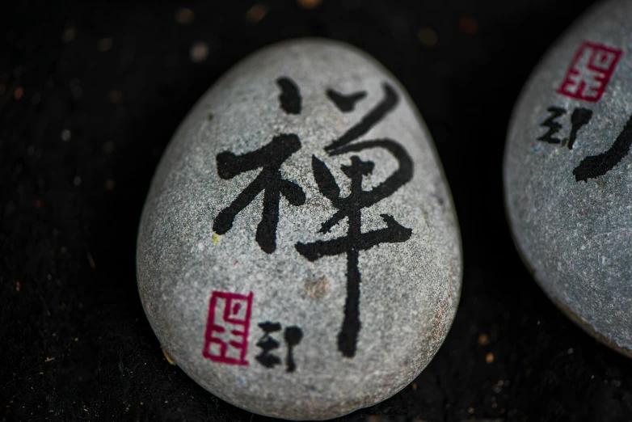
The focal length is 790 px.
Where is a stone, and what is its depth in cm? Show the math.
Location: (302, 237)
Endpoints: (296, 418), (309, 40)
Span in pixels = sqrt((309 - 296)^2 + (418 - 40)^2) = 378 px
Physical span: about 6.2 cm
Depth = focal length * physical span / span in pixels = 790 * 6.2 / 378 = 13.0 cm
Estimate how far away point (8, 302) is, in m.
0.145
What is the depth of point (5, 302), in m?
0.145
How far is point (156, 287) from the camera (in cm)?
12.9
